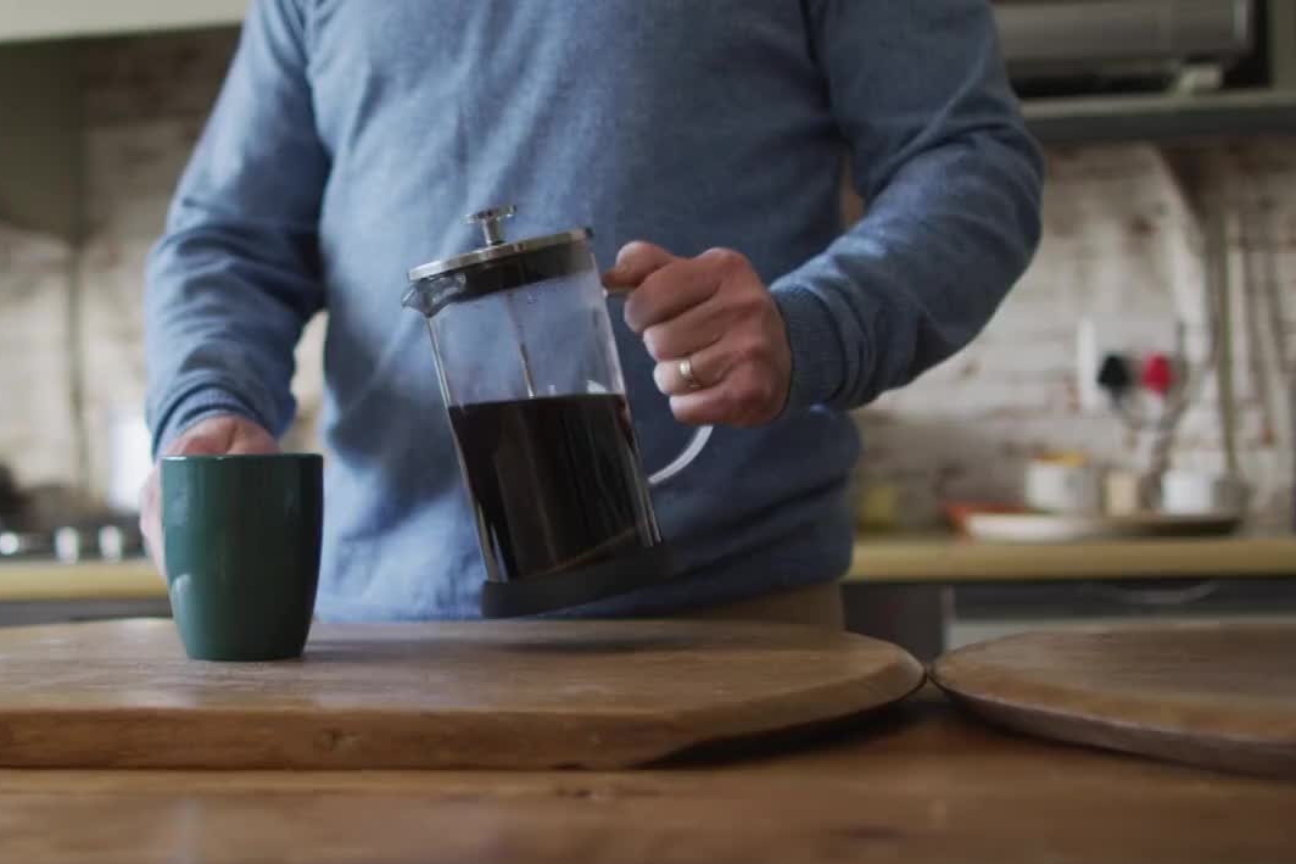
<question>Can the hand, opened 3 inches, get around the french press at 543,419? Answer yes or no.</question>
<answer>no</answer>
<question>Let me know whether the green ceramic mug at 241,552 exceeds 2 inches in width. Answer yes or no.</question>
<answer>yes</answer>
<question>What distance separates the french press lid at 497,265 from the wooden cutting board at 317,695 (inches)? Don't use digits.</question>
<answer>eleven inches</answer>
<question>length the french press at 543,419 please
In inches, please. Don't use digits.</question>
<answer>nine inches</answer>
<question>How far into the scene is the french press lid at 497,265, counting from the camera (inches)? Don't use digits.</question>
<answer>forty-seven inches</answer>
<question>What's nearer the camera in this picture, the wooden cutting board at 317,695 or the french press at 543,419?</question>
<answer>the wooden cutting board</answer>
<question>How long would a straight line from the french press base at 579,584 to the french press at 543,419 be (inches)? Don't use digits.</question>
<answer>four inches</answer>
